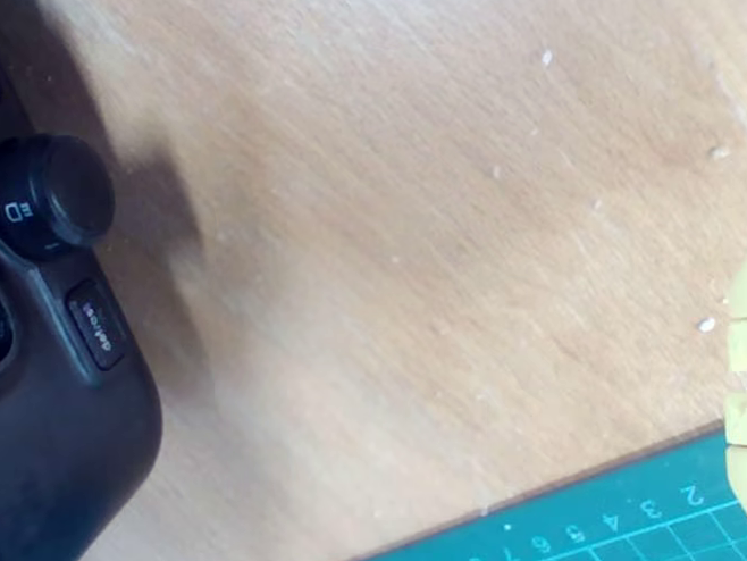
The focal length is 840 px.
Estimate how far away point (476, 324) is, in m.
0.301
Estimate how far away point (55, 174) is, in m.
0.264
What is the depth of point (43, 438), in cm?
27.6
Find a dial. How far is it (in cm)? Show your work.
Position in the image: (49, 197)
Edge pixels: (32, 136), (69, 253)
Span in pixels = √((69 − 32)² + (253 − 136)²) = 123 px
Physical span ≈ 3.7 cm
Distance = focal length × physical span / span in pixels = 840 × 3.7 / 123 = 25.3 cm
